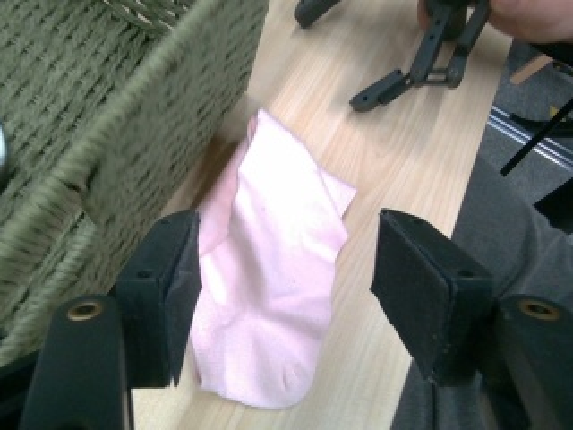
Prompt: Which of these two is further from the camera: point (389,103), point (176,187)? Reply in plain English.
Response: Of point (389,103) and point (176,187), the camera is farther from point (389,103).

Prompt: Let me know the depth of point (15,42). Reply in plain English.
Response: Relative to the camera, point (15,42) sits at a depth of 228 millimeters.

Prompt: In three-dimensional space, how far apart are point (282,210) and point (176,187)? Reply in plain English.
Response: Going straight from point (282,210) to point (176,187) covers 65 millimeters.

Prompt: What's the camera depth reading for point (31,67)? Reply in plain English.
Response: Point (31,67) is at a depth of 226 millimeters.

Prompt: Depth estimate for point (360,398), please. Reply in plain English.
Response: The camera is separated from point (360,398) by 225 millimeters.

Prompt: Any idea how far point (389,103) is from point (360,398)? Reply in plain English.
Response: A string stretched from point (389,103) to point (360,398) would measure 211 millimeters.

Prompt: How far does point (282,210) lie from the point of view of this shot? Reply in plain English.
Response: The photo places point (282,210) at a depth of 237 millimeters.

Prompt: Range to point (233,208)? Reply in plain English.
Response: The range from the camera to point (233,208) is 232 millimeters.

